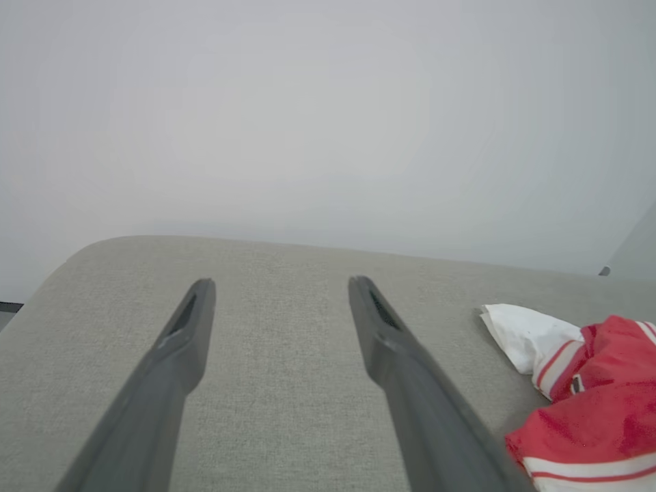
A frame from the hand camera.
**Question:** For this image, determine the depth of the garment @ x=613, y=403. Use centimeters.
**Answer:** 25.7 centimeters

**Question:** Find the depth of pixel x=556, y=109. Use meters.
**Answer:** 0.588 meters

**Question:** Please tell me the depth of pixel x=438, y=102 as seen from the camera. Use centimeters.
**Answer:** 54.5 centimeters

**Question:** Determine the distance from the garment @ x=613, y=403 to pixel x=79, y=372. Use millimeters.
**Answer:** 416 millimeters

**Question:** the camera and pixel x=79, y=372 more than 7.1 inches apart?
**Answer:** yes

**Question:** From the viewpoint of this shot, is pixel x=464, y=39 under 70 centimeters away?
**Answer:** yes

